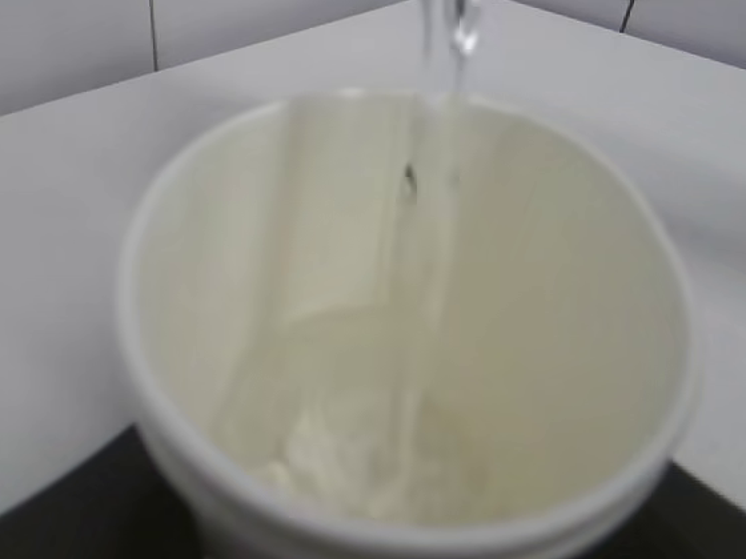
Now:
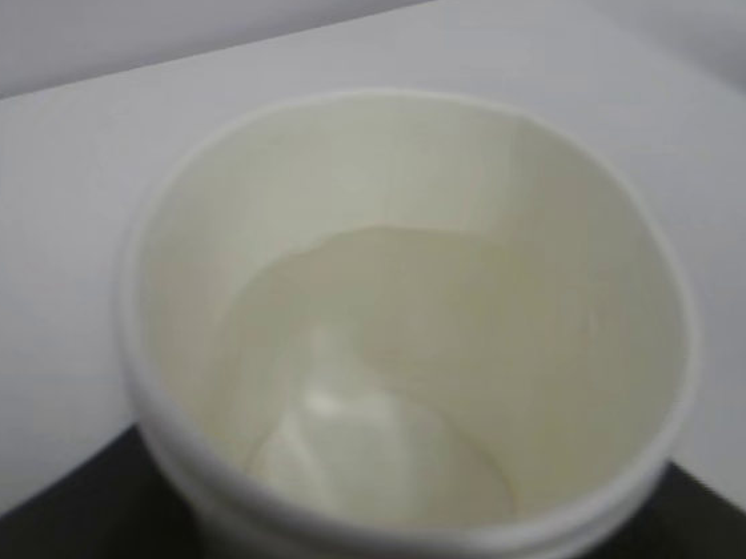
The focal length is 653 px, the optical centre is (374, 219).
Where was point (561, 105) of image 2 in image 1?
[5, 257]
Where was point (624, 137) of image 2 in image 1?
[65, 286]
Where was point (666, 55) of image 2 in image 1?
[154, 179]
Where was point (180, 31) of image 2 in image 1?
out of view
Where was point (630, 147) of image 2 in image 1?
[68, 296]
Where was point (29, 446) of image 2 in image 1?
out of view
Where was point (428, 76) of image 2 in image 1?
out of view
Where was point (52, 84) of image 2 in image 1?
out of view
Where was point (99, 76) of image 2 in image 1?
out of view
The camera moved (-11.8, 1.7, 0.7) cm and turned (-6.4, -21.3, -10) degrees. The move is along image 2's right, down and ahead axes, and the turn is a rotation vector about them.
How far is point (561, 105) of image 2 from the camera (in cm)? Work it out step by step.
Match in image 1: (5, 257)
Lens distortion: small
Corrected for the turn = (5, 257) rotated by (6.4, 21.3, 10) degrees = (284, 146)
Shift in x = 284 - 561 = -277 px
Pixels from centre = 284 - 374 = -90 px
Depth = (focal length * move right - pixels from centre * move ahead) / shift = (653 * (-11.8) - (-90) * 0.7) / (-277) = (-7705.4 - (-63)) / (-277) = -7642.4 / (-277) = 27.6 cm
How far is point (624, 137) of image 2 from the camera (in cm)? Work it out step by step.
Match in image 1: (65, 286)
Lens distortion: small
Corrected for the turn = (65, 286) rotated by (6.4, 21.3, 10) degrees = (327, 180)
Shift in x = 327 - 624 = -297 px
Pixels from centre = 327 - 374 = -47 px
Depth = (focal length * move right - pixels from centre * move ahead) / shift = (653 * (-11.8) - (-47) * 0.7) / (-297) = (-7705.4 - (-32.9)) / (-297) = -7672.5 / (-297) = 25.8 cm
